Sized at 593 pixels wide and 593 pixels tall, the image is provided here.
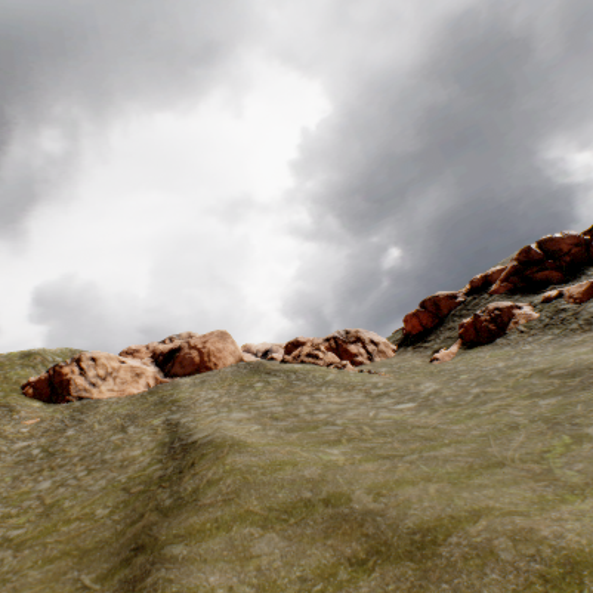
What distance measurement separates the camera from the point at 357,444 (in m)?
21.3

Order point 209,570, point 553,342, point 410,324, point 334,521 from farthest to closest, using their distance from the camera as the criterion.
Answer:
point 410,324 → point 553,342 → point 334,521 → point 209,570

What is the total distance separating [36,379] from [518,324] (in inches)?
2031

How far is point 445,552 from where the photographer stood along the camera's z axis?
11512 millimetres

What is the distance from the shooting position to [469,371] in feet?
112

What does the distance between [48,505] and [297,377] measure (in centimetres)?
2133

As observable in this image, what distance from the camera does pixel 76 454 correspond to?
29427 mm

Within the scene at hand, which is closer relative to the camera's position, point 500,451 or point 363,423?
point 500,451

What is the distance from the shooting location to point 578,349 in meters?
30.4

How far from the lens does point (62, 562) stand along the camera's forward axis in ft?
50.9

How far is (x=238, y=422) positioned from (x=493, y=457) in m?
14.2

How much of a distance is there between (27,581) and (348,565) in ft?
34.6

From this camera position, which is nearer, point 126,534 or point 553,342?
point 126,534

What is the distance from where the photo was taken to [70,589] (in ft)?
44.4

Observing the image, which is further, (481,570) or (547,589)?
(481,570)

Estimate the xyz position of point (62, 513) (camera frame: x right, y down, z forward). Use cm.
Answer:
(-1033, 959, 2018)

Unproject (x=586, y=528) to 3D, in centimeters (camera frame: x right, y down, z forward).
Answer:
(637, 517, 1114)

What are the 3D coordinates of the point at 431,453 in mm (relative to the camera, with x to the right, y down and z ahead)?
(5049, 6017, 18657)

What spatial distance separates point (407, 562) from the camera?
1156cm

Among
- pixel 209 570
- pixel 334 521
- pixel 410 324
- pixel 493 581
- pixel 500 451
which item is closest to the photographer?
pixel 493 581

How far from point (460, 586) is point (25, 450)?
3251 centimetres

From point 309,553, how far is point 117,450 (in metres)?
19.3

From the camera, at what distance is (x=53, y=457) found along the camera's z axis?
2983 centimetres
